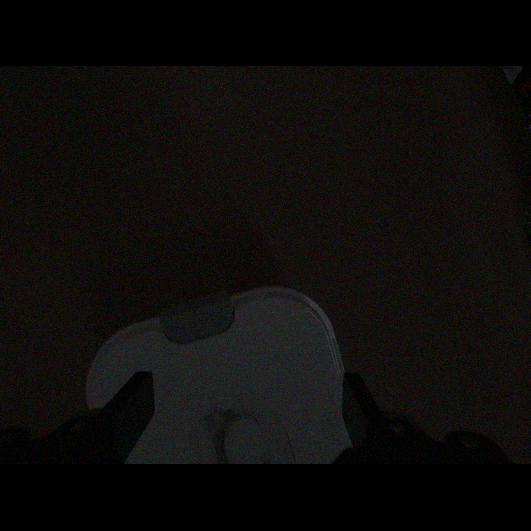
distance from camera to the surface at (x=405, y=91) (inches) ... 17
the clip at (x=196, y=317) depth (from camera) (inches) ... 11
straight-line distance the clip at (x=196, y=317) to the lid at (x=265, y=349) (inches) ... 3
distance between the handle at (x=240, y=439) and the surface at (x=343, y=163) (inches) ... 14
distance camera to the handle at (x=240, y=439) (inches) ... 12
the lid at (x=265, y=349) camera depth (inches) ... 12
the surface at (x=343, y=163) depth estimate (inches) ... 17
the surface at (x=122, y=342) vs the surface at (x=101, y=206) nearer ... surface at (x=122, y=342)
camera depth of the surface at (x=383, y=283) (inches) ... 18
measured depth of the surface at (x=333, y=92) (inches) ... 17
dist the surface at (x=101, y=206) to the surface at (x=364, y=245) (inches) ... 14
